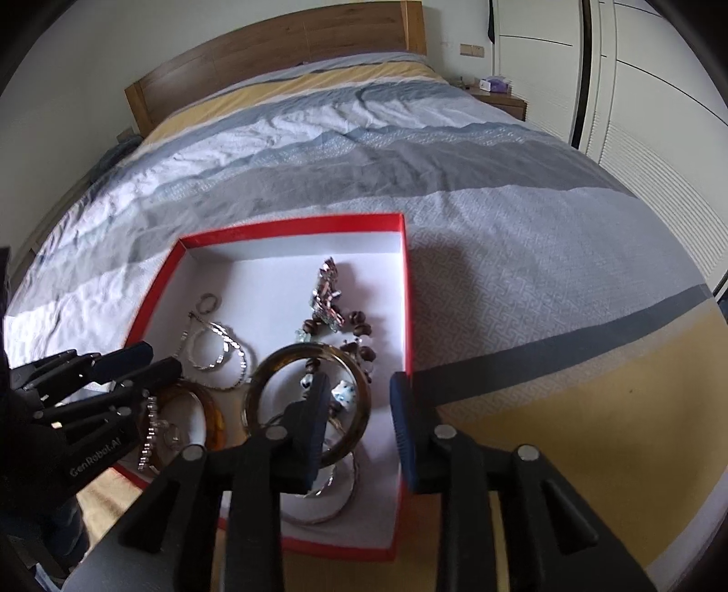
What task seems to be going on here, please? Grippers seem to be handling or sorting jewelry in an open box.
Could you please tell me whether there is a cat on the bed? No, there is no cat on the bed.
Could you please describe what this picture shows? A red-rimmed white box holding bracelets, hoops and other jewelry sits on a bed with striped bedding, with black gripper jaws in the foreground.
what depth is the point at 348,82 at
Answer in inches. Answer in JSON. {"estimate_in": 34.4}
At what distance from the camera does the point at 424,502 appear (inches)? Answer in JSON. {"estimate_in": 4.5}
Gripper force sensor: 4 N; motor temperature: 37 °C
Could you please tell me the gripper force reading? The gripper force reading is 4 N.
